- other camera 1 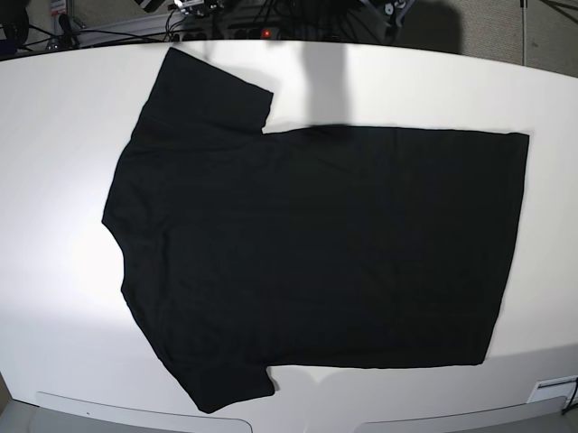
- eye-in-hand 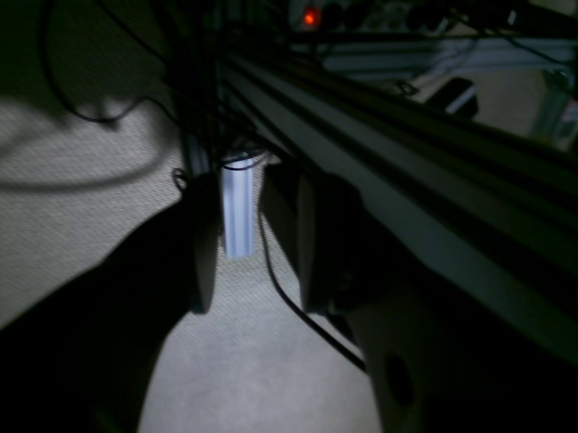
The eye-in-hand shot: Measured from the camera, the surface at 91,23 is 49.3 cm away.
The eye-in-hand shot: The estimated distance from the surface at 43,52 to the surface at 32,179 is 22.5 cm.
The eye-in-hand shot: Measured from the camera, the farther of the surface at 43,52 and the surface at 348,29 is the surface at 348,29.
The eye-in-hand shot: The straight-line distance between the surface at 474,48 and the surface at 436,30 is 9.1 cm.
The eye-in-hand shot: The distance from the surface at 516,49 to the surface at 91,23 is 81.2 cm.
